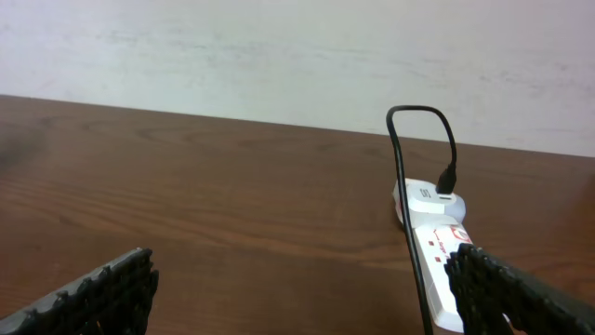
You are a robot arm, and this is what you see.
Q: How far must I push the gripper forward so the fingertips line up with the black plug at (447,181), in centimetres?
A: 22.4 centimetres.
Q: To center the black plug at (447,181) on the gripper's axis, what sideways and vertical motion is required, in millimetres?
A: 167 millimetres to the right; 82 millimetres down.
